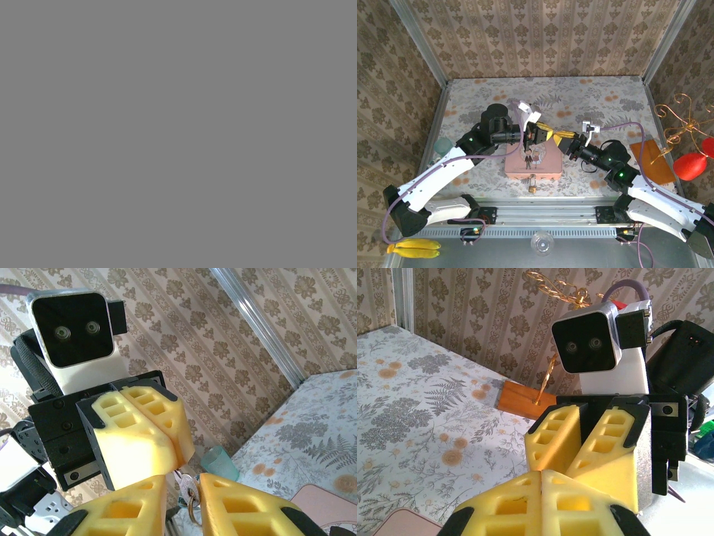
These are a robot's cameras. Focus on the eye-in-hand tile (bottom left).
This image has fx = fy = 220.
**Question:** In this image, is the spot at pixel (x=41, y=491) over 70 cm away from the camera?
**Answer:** Nope.

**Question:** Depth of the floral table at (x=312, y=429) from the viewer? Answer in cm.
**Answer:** About 56.9 cm.

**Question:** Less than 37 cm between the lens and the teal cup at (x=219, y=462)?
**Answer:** Nope.

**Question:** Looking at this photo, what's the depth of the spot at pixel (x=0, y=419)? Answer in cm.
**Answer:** About 65.4 cm.

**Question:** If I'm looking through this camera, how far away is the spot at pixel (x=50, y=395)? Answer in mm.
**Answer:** About 215 mm.

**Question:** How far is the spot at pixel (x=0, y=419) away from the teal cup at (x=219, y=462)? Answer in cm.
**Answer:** About 66.6 cm.

